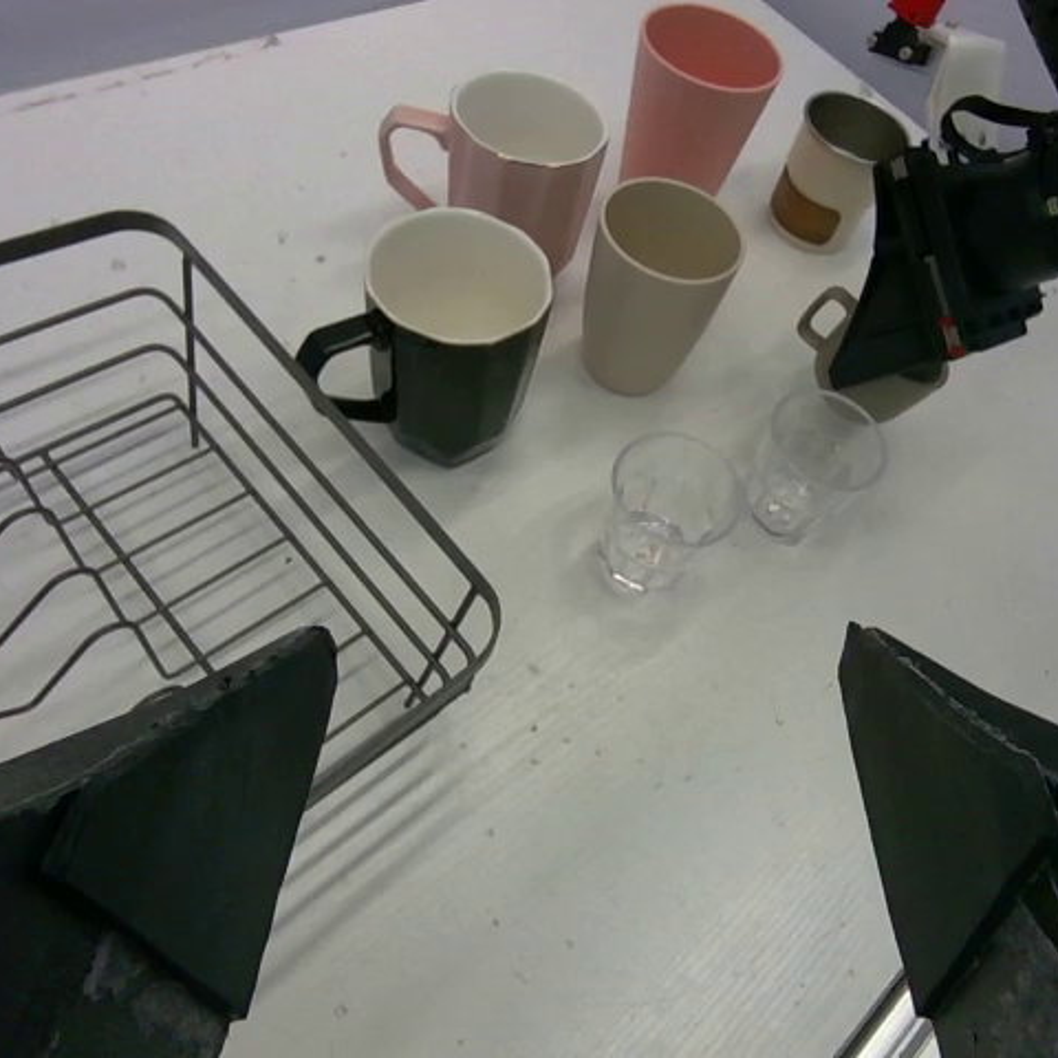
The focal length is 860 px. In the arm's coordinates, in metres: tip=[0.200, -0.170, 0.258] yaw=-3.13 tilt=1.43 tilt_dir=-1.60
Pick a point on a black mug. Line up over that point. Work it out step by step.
Black mug: pixel (459, 281)
Spot straight below the gripper: (468, 921)
Error right in the image ≈ -0.036 m
Error up in the image ≈ 0.258 m
Image right, in the arm's axes = (cos(yaw), sin(yaw)) = (cos(-3.13), sin(-3.13)) = (-1.000, -0.012)
Image up, in the arm's axes = (-sin(yaw), cos(yaw)) = (0.012, -1.000)
Move = error right × image right + error up × image up = -0.036 × (-1.000, -0.012) + 0.258 × (0.012, -1.000) = (0.039, -0.258) m
Target = tip + move = (0.200, -0.170) + (0.039, -0.258) = (0.239, -0.428) m
Distance to move = √(0.039² + (-0.258)²) = 0.261 m
Lined up to begin with (within 0.02 m)? 0.261 ≥ 0.02, so no
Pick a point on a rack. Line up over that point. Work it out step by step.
Rack: pixel (135, 512)
Spot straight below the gripper: (468, 921)
Error right in the image ≈ -0.174 m
Error up in the image ≈ 0.172 m
Image right, in the arm's axes = (cos(yaw), sin(yaw)) = (cos(-3.13), sin(-3.13)) = (-1.000, -0.012)
Image up, in the arm's axes = (-sin(yaw), cos(yaw)) = (0.012, -1.000)
Move = error right × image right + error up × image up = -0.174 × (-1.000, -0.012) + 0.172 × (0.012, -1.000) = (0.176, -0.170) m
Target = tip + move = (0.200, -0.170) + (0.176, -0.170) = (0.376, -0.340) m
Distance to move = √(0.176² + (-0.170)²) = 0.245 m
Lined up to begin with (within 0.02 m)? 0.245 ≥ 0.02, so no
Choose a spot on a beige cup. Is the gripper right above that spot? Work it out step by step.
Beige cup: pixel (668, 252)
Spot straight below the gripper: (468, 921)
Error right in the image ≈ 0.075 m
Error up in the image ≈ 0.339 m
Image right, in the arm's axes = (cos(yaw), sin(yaw)) = (cos(-3.13), sin(-3.13)) = (-1.000, -0.012)
Image up, in the arm's axes = (-sin(yaw), cos(yaw)) = (0.012, -1.000)
Move = error right × image right + error up × image up = 0.075 × (-1.000, -0.012) + 0.339 × (0.012, -1.000) = (-0.071, -0.340) m
Target = tip + move = (0.200, -0.170) + (-0.071, -0.340) = (0.129, -0.510) m
Distance to move = √((-0.071)² + (-0.340)²) = 0.347 m
Lined up (within 0.02 m)? 0.347 ≥ 0.02, so no
